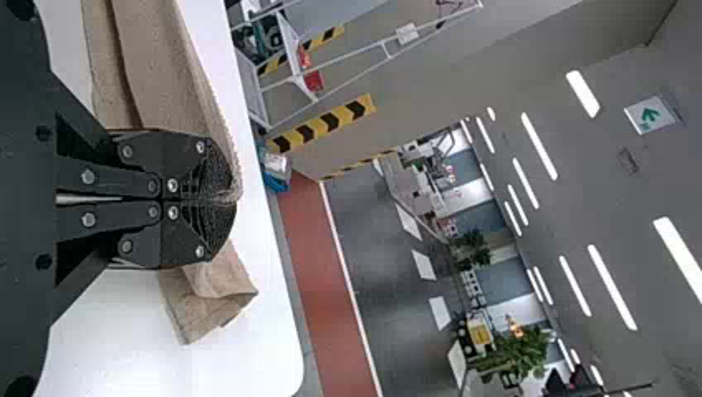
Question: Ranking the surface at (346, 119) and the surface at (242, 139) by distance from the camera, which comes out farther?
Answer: the surface at (346, 119)

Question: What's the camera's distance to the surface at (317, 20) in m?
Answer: about 2.59 m

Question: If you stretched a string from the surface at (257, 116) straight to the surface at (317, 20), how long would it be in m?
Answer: about 0.86 m

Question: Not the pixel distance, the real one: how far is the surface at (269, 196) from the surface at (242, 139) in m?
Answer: about 1.79 m

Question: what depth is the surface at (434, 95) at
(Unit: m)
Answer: about 2.40 m

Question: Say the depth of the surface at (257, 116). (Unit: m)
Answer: about 2.37 m

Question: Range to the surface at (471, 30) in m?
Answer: about 2.13 m

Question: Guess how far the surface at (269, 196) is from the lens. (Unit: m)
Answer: about 2.26 m

